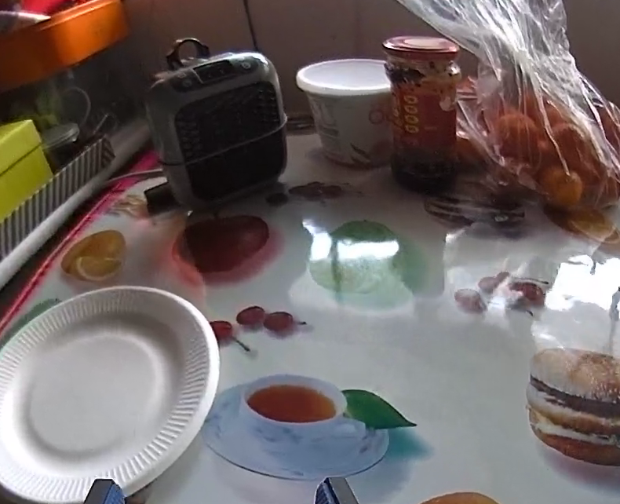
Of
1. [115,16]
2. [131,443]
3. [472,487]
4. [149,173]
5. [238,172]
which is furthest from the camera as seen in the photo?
[115,16]

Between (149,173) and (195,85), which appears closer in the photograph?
(195,85)

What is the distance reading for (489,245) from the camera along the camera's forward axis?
36.9 centimetres

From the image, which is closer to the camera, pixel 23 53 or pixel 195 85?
pixel 195 85

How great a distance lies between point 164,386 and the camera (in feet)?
0.910

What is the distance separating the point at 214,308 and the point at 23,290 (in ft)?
0.658

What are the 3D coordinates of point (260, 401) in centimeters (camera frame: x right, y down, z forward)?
(-2.8, 8.6, 26.9)

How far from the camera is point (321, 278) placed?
351 mm

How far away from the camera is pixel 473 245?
0.370 m

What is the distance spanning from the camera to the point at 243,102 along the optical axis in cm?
39.4

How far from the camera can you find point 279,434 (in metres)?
0.250

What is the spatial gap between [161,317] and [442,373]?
18.7 cm

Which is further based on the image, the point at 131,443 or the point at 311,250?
the point at 311,250

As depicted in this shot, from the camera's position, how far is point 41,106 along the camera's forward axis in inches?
23.22

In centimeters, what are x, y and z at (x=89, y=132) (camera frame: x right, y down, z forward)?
(-30.3, -18.6, 63.4)

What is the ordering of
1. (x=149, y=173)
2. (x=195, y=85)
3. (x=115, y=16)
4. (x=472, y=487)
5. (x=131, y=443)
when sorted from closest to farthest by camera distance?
(x=472, y=487) → (x=131, y=443) → (x=195, y=85) → (x=149, y=173) → (x=115, y=16)

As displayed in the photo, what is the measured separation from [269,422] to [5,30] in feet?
1.971

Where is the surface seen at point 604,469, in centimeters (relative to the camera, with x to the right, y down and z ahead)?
(16.9, 10.4, 21.1)

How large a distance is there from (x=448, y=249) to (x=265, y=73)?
0.206 metres

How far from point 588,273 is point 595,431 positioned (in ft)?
0.471

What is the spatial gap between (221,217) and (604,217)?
36.0 centimetres

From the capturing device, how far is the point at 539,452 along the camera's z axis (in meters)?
0.225

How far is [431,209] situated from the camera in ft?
1.353
